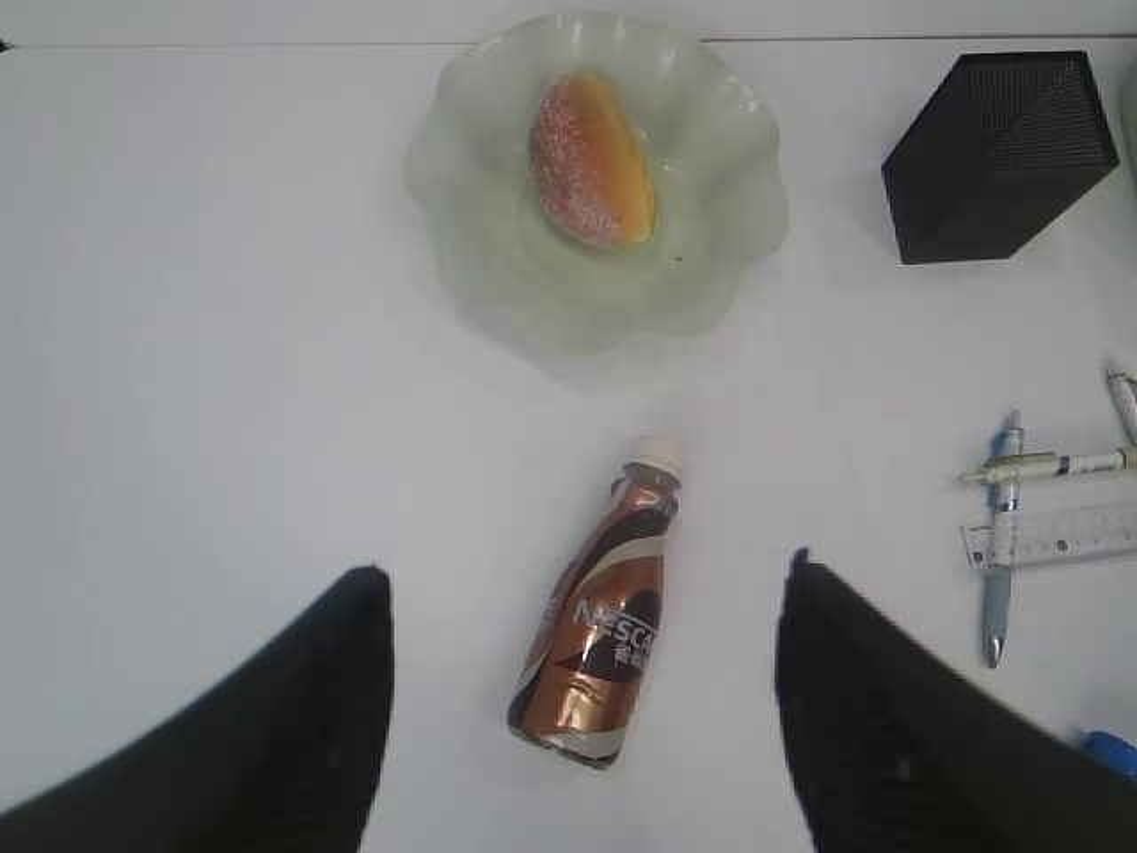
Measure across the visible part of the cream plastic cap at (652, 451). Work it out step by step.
True span ≈ 2.6 cm
Opposite edges: (634, 445), (681, 462)
Apparent span = sqrt((681 - 634)^2 + (462 - 445)^2) = 50 px
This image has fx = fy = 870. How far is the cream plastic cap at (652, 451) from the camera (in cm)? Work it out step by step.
Depth = focal length * true span / apparent span = 870 * 2.6 / 50 = 45.2 cm
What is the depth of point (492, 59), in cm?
52.0
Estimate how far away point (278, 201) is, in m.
0.539
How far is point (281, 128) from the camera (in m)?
0.555
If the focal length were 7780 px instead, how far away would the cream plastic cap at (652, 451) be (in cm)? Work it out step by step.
Depth = focal length * true span / apparent span = 7780 * 2.6 / 50 = 404.6 cm
